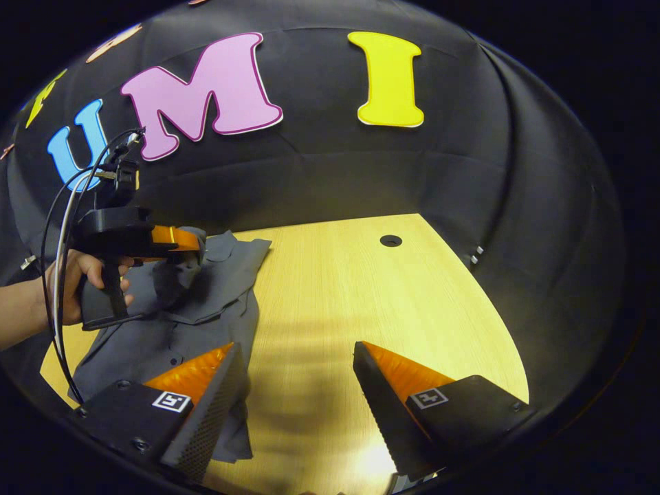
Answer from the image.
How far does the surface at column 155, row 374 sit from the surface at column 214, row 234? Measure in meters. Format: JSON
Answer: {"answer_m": 0.490}
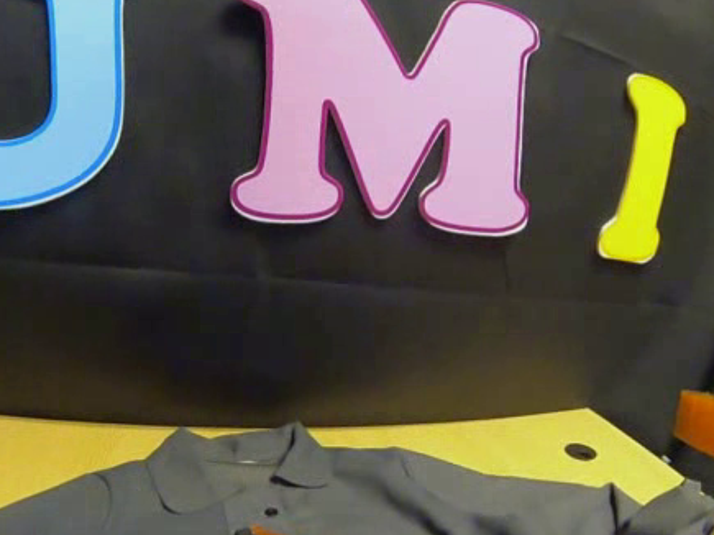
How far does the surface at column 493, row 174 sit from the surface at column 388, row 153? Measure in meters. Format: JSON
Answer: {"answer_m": 0.140}
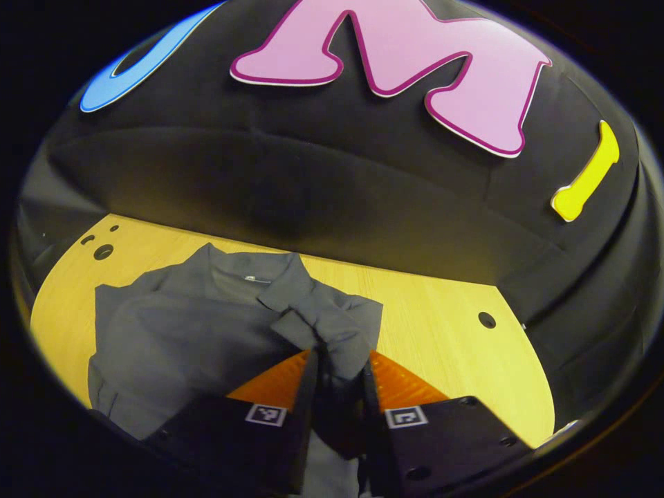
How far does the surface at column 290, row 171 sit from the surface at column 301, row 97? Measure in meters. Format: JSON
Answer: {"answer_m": 0.102}
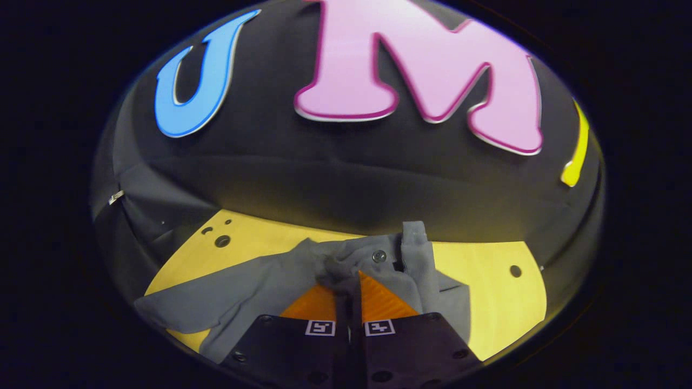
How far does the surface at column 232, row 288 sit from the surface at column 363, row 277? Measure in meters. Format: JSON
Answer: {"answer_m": 0.322}
